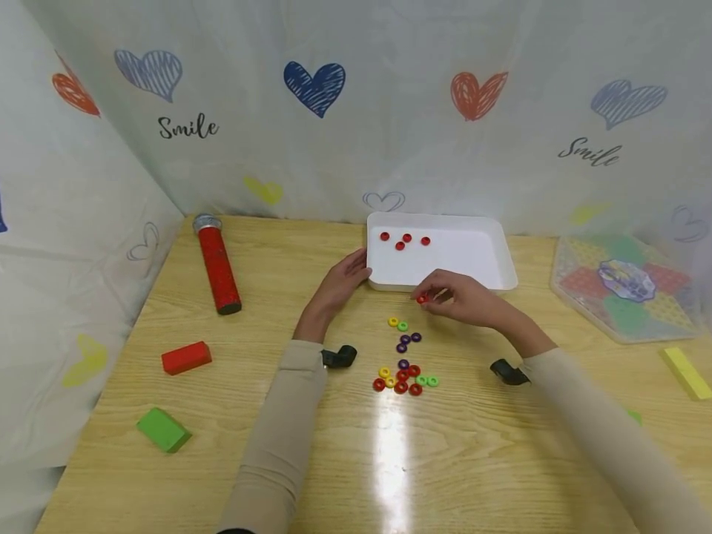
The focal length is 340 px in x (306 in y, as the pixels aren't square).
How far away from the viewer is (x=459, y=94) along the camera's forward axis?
17.69 inches

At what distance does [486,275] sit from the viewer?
679 mm

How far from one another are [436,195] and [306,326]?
0.361m

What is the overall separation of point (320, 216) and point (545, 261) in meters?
0.472

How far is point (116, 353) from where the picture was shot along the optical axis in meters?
0.518

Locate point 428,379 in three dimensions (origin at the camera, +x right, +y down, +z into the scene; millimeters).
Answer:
(112, 193, 528)

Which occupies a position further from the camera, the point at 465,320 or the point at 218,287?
the point at 218,287

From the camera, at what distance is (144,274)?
1.954ft

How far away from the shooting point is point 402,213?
693mm

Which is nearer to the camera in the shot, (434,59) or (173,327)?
(434,59)

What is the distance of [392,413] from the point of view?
50.0 cm

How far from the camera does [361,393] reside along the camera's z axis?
0.513m

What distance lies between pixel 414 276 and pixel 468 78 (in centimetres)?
38.8

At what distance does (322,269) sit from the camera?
642 millimetres

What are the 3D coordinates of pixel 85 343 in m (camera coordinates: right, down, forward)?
(-0.365, 0.115, 0.468)

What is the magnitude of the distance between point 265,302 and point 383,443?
30.7 centimetres

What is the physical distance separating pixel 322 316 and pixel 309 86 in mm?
346

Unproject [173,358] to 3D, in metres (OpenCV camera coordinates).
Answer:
(-0.266, 0.148, 0.503)

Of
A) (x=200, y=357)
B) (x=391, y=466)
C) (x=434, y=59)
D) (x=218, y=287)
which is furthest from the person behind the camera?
(x=218, y=287)

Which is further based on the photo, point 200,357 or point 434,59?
point 200,357

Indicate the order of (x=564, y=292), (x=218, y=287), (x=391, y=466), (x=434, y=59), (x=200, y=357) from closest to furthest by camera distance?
1. (x=434, y=59)
2. (x=391, y=466)
3. (x=200, y=357)
4. (x=218, y=287)
5. (x=564, y=292)

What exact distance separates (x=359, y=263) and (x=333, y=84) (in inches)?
12.22

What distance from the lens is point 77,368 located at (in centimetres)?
44.9
